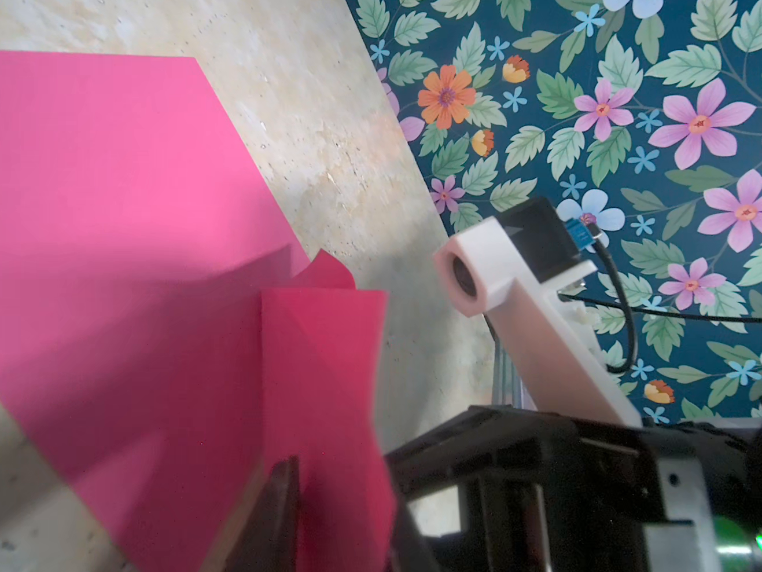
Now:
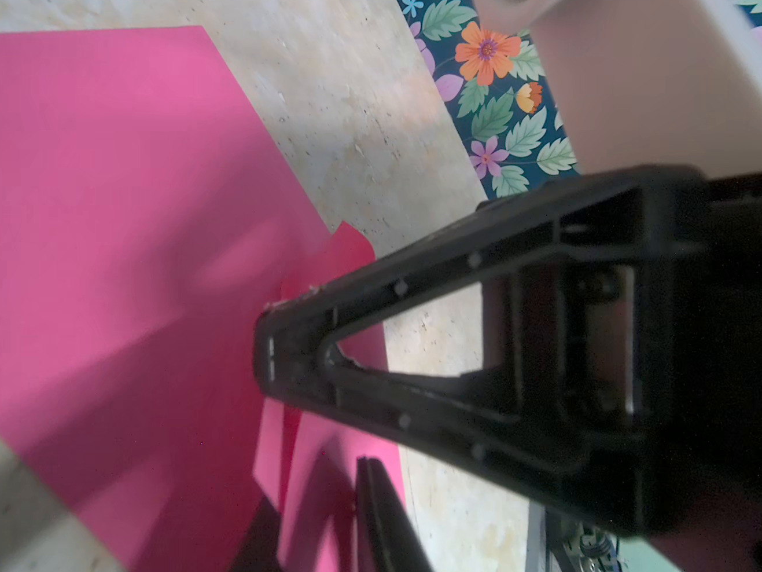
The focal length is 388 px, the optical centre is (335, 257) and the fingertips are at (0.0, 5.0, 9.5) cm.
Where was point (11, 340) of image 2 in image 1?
[21, 325]
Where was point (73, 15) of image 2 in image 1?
[82, 40]
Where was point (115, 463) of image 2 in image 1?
[108, 444]
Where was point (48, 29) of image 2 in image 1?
[61, 51]
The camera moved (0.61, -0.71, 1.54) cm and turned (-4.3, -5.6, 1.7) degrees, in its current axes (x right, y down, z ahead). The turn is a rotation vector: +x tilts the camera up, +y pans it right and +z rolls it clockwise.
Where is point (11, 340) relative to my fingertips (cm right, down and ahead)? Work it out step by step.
In image 1: (21, 325)
Lens distortion: small
Corrected for the turn = (21, 325) rotated by (4.3, 5.6, -1.7) degrees = (84, 300)
Shift in x = 84 - 11 = 73 px
Pixels from centre = 84 - 335 = -251 px
Depth = (focal length × move right - pixels from centre × move ahead) / shift = (388 × 0.61 - (-251) × 1.54) / 73 = (236.68 - (-386.54)) / 73 = 623.22 / 73 = 8.5 cm
Right of the camera = (x - centre x) × depth / focal length = (11 - 335) × 8.5 / 388 = -7.1 cm
Down from the camera = (y - centre y) × depth / focal length = (340 - 257) × 8.5 / 388 = 1.8 cm
From the fingertips = (right, down, depth) - fingertips = (-7.1, 1.8, 8.5) - (0.0, 5.0, 9.5) = (-7.1, -3.2, -1.0) cm
Is that point where the fingertips would close? no
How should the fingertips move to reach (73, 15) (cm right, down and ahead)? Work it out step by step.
In image 1: (82, 40)
Lens distortion: small
Corrected for the turn = (82, 40) rotated by (4.3, 5.6, -1.7) degrees = (117, 21)
Shift in x = 117 - 73 = 44 px
Pixels from centre = 117 - 335 = -218 px
Depth = (focal length × move right - pixels from centre × move ahead) / shift = (388 × 0.61 - (-218) × 1.54) / 44 = (236.68 - (-335.72)) / 44 = 572.4 / 44 = 13.0 cm
Right of the camera ≈ -8.8 cm
Down from the camera ≈ -7.6 cm
From the fingertips = (right, down, depth) - fingertips = (-8.8, -7.6, 13.0) - (0.0, 5.0, 9.5) = (-8.8, -12.6, 3.5) cm
Is that point where the fingertips would close? no
